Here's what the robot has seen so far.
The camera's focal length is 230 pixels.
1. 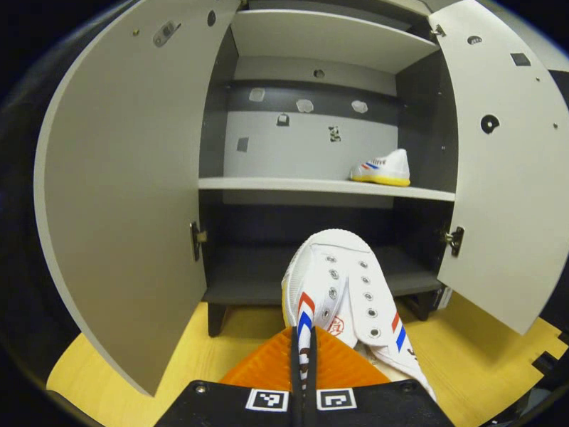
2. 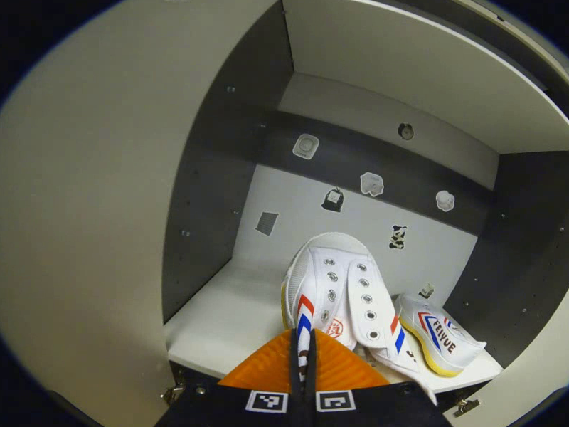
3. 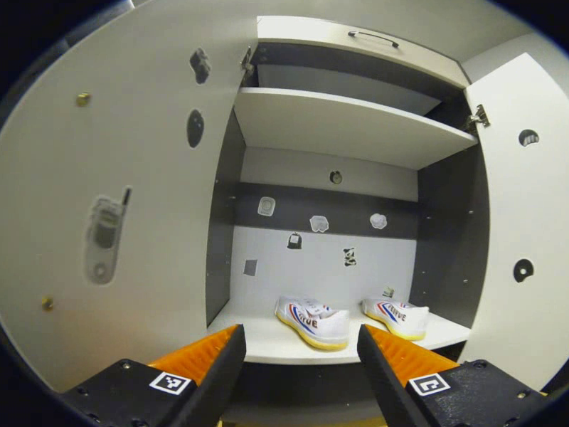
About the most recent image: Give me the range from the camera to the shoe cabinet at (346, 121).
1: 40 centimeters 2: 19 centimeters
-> 1
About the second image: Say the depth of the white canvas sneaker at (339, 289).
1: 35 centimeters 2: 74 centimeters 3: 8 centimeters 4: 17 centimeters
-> 4
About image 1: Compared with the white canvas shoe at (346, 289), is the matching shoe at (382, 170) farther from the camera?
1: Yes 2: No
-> 1
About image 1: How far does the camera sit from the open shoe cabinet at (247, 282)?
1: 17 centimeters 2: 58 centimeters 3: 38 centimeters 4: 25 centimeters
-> 3
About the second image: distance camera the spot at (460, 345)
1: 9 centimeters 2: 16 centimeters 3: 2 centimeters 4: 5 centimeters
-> 2
